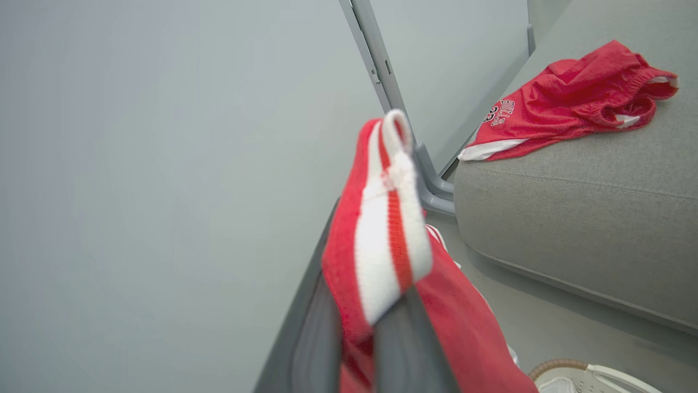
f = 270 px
distance camera to the spot at pixel (203, 349): 51.2 cm
range to the spot at pixel (89, 125): 34.6 cm
depth of the spot at pixel (310, 59): 54.0 cm
estimated depth of the spot at pixel (575, 249): 41.1 cm
